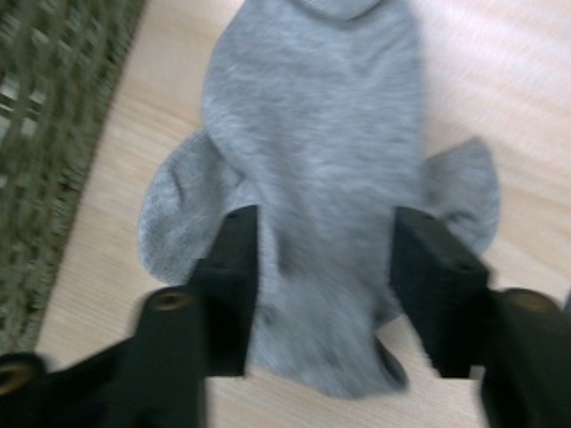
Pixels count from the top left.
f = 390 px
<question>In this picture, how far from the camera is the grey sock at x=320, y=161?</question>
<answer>Approximately 13.5 cm.</answer>
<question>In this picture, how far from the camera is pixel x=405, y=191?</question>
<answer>Approximately 13.0 cm.</answer>
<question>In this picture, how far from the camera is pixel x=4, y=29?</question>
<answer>Approximately 10.3 cm.</answer>
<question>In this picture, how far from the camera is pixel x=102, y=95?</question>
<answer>Approximately 15.1 cm.</answer>
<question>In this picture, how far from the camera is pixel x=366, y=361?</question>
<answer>Approximately 14.0 cm.</answer>
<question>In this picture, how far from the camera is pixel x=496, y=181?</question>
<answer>Approximately 13.2 cm.</answer>
